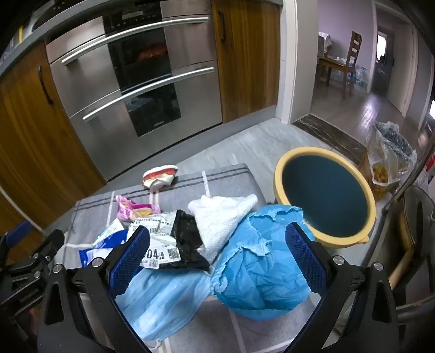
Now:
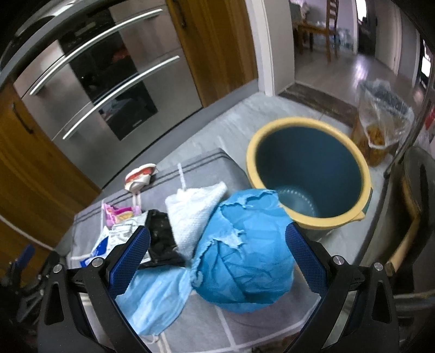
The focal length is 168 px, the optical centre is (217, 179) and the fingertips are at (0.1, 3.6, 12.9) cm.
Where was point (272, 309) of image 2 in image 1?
[286, 319]
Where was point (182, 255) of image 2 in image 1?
[206, 260]
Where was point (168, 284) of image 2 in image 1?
[184, 288]
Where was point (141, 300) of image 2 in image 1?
[152, 303]
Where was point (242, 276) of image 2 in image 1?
[263, 285]
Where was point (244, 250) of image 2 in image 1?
[268, 260]
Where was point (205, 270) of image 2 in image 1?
[229, 276]
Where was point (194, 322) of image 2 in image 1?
[204, 329]
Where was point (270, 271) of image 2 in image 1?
[289, 282]
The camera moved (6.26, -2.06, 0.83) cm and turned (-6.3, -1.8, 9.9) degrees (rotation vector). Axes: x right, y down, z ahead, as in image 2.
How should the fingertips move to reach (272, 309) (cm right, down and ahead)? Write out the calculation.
Same point in image 1: (286, 319)
Lens distortion: too large to triangulate
Depth by eye ≈ 18.6 cm
Right of the camera ≈ 8.3 cm
Down from the camera ≈ 19.7 cm
From the fingertips = (right, down, depth) - fingertips = (8.3, 19.7, 18.6) - (0.1, 3.6, 12.9) = (8.2, 16.1, 5.7) cm
Between the fingers? no
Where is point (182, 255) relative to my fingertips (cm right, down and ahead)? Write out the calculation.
Same point in image 1: (206, 260)
Lens distortion: too large to triangulate
Depth by eye ≈ 22.7 cm
Right of the camera ≈ -5.2 cm
Down from the camera ≈ 11.3 cm
From the fingertips = (right, down, depth) - fingertips = (-5.2, 11.3, 22.7) - (0.1, 3.6, 12.9) = (-5.3, 7.7, 9.8) cm
Between the fingers? no
